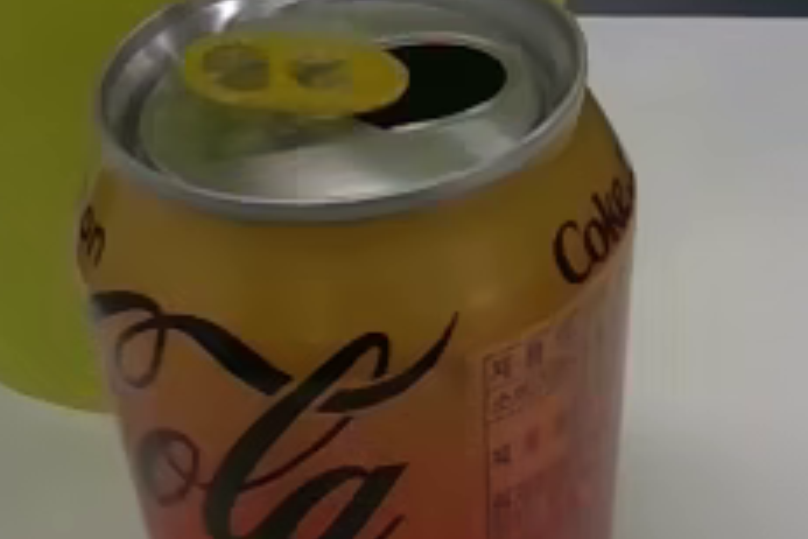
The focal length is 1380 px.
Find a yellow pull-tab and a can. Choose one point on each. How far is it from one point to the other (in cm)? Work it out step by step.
Yellow pull-tab: pixel (278, 71), depth ≈ 15.0 cm
Can: pixel (372, 439), depth ≈ 14.4 cm
Offset in the image plane ≈ 4.1 cm
Depth offset = 15.0 - 14.4 = 0.6 cm
Total distance = √(offset in the image plane² + depth offset²) = √(4.1² + 0.6²) = 4.1 cm
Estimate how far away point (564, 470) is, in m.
0.16
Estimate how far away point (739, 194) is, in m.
0.32
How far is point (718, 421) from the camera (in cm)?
27.0
